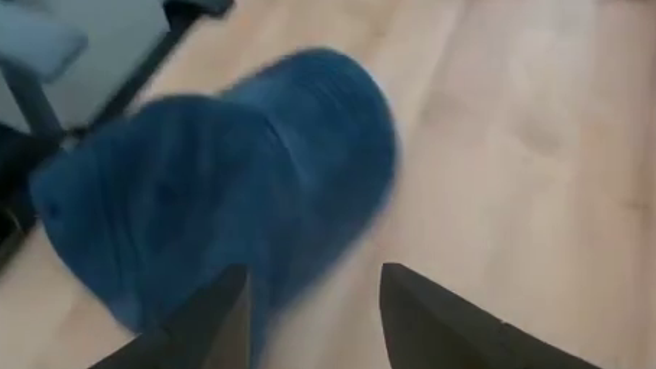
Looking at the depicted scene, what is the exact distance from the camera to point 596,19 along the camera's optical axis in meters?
0.360

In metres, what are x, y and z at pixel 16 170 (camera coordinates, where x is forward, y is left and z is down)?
(0.254, 0.182, -0.009)

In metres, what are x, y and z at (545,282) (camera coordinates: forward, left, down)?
(0.248, -0.109, 0.050)

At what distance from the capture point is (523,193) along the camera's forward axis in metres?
0.278

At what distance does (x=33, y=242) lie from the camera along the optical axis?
26.1 cm

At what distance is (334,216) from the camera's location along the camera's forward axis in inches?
9.80

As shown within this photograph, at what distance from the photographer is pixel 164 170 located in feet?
0.803

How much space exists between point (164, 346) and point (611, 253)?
0.844 feet

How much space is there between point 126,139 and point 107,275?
0.244ft

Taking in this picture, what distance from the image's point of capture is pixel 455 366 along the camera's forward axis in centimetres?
7.4

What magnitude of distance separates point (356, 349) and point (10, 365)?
0.585 feet

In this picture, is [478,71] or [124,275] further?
[478,71]

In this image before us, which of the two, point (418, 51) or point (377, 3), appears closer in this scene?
point (418, 51)

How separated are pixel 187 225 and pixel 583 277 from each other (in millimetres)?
205

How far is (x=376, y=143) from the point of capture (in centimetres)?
26.7

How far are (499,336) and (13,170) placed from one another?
0.905 feet

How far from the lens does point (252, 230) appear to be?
0.196 m

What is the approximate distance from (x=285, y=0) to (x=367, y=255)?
0.768 feet

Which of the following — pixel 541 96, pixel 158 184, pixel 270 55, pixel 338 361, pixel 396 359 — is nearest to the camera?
pixel 396 359

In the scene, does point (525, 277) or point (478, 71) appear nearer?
point (525, 277)

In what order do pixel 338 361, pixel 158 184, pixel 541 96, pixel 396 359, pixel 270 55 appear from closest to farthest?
pixel 396 359 < pixel 338 361 < pixel 158 184 < pixel 541 96 < pixel 270 55

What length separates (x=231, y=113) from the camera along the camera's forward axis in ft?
0.773

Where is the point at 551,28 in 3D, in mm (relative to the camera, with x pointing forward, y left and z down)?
(356, -158, -111)
